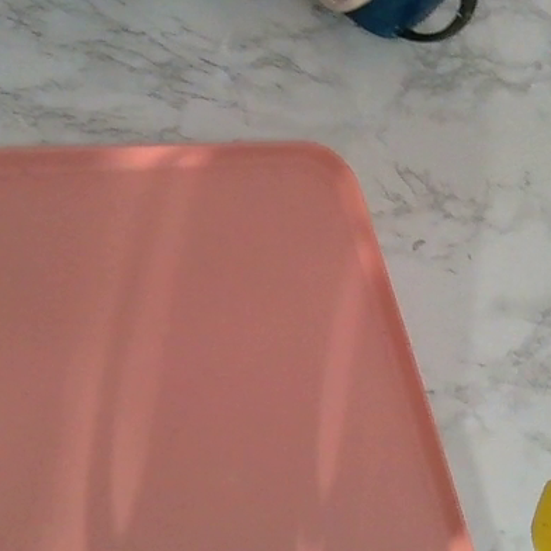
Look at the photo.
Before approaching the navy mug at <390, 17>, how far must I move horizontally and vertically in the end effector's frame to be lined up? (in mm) 95 millimeters right, 76 millimeters up.
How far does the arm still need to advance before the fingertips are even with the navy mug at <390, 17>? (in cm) Around 41 centimeters.
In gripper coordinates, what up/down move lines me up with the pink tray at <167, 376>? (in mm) 92 millimeters down.
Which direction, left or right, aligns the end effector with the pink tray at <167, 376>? Left.
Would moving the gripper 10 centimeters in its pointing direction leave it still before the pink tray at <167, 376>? Yes.
